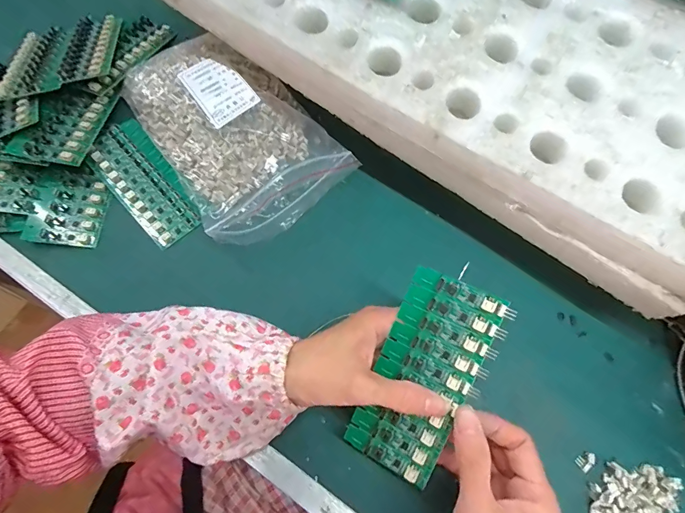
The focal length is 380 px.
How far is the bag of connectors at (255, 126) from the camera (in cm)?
37.6
